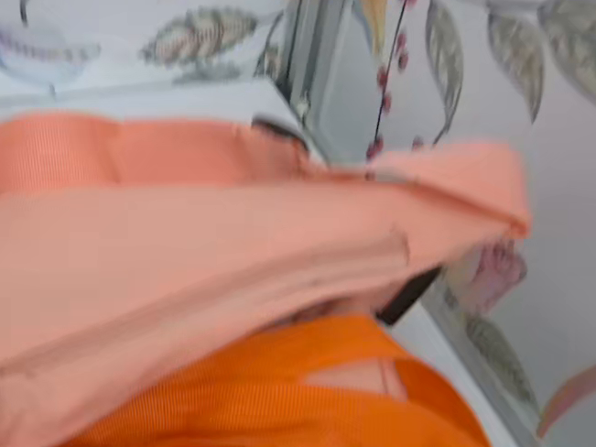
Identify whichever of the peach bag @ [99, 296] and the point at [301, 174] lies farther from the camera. The point at [301, 174] is the more distant one.
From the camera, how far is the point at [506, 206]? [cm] Roughly 28.3 centimeters.
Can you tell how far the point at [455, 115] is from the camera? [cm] Looks like 43.4 centimeters.
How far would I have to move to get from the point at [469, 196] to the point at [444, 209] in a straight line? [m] Estimated: 0.011 meters.
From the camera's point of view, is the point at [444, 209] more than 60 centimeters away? No
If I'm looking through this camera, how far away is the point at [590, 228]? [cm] I'd estimate 34.7 centimeters.
